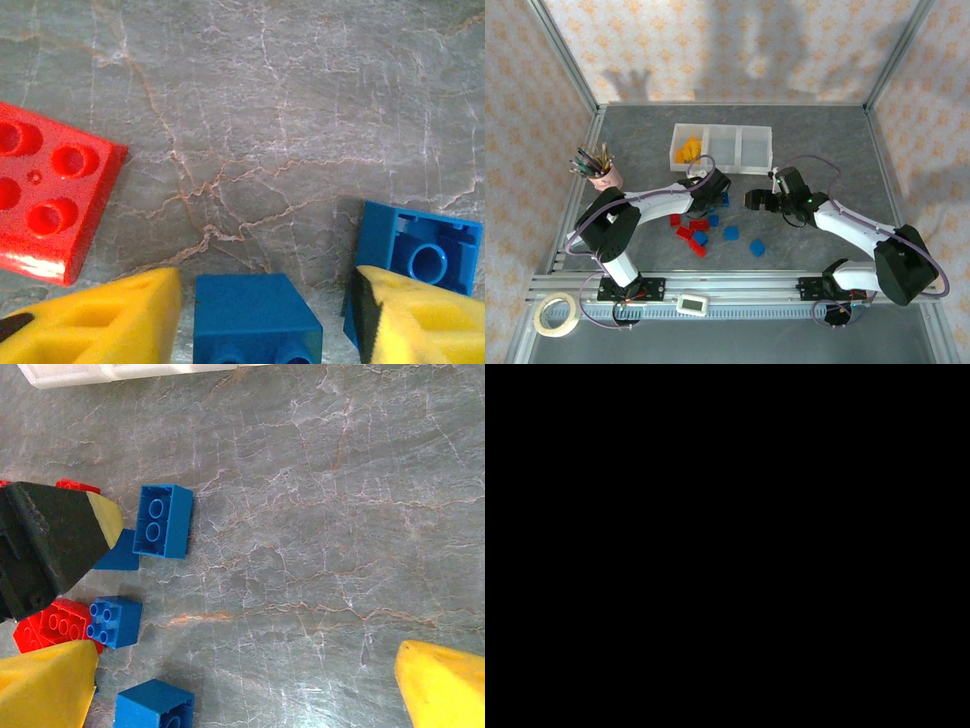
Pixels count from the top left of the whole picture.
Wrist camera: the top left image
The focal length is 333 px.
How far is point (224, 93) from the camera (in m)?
0.114
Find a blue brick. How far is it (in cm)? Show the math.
Position in the image: (256, 317)
Endpoints: (194, 319), (317, 319)
Size in pixels = 317 - 194 = 123 px
Real size ≈ 3.2 cm
Distance = focal length × real size / size in pixels = 333 × 3.2 / 123 = 8.7 cm
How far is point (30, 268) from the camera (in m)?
0.091
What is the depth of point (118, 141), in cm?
10.9
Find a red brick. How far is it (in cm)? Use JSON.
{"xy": [47, 187], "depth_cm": 8.7}
